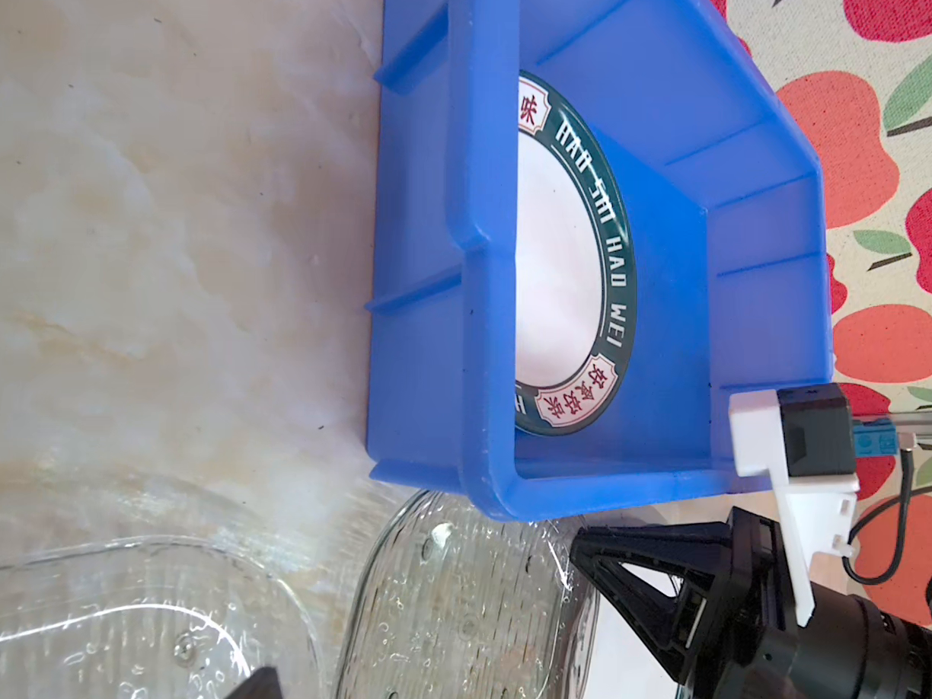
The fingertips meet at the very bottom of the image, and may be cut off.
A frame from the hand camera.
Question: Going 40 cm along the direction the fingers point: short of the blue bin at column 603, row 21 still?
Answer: No

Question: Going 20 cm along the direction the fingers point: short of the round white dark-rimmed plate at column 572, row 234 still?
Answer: Yes

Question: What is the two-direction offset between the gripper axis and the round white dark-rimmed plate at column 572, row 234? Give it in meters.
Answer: right: 0.040 / up: 0.031

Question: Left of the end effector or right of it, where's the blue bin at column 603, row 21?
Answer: right

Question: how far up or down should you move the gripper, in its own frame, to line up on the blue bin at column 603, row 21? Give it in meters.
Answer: up: 0.133

